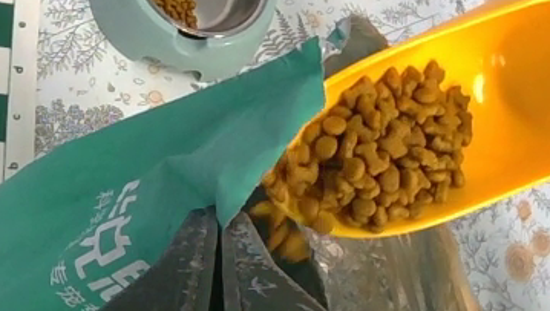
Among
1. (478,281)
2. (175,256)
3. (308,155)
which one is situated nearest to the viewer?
(175,256)

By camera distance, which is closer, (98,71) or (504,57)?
(504,57)

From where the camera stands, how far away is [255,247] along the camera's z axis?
11.8 centimetres

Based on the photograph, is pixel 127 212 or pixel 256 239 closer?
pixel 256 239

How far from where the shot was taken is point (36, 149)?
0.482 meters

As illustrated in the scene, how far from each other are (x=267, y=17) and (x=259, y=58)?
0.051 metres

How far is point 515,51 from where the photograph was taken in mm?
216

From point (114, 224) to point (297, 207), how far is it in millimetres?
59

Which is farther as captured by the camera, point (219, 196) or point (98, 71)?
point (98, 71)

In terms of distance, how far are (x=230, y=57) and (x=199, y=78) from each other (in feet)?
0.119

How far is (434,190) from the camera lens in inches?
8.13

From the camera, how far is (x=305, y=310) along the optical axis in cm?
8.9

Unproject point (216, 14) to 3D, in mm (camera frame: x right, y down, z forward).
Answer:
(-51, -121, 560)

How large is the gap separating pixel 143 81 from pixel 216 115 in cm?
37.8

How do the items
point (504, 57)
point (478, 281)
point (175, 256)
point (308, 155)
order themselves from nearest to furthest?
point (175, 256) → point (308, 155) → point (504, 57) → point (478, 281)

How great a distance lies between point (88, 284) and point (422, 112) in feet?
0.359

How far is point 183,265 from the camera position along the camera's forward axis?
0.105 metres

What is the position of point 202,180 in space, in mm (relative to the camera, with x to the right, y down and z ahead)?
(-16, 5, 146)

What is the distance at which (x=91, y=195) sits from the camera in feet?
0.612

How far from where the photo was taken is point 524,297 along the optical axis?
26.82 inches

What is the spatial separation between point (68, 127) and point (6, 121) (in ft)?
0.150

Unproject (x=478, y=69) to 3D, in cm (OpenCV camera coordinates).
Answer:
(6.6, -2.8, 21.9)

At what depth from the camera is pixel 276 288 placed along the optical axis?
0.097m
